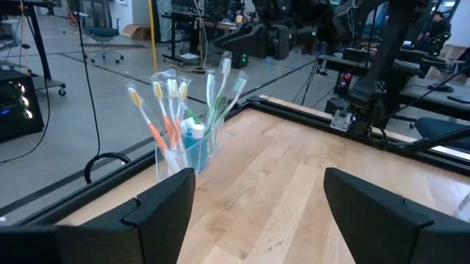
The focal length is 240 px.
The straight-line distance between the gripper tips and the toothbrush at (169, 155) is 331 mm.
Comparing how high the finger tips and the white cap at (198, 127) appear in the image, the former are lower.
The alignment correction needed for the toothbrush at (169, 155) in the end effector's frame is 129 mm to the left and 120 mm down.
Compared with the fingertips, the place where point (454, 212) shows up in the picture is lower.
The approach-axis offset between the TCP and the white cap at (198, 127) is 329 mm.
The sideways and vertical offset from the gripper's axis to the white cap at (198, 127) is 84 mm to the left and 86 mm down.
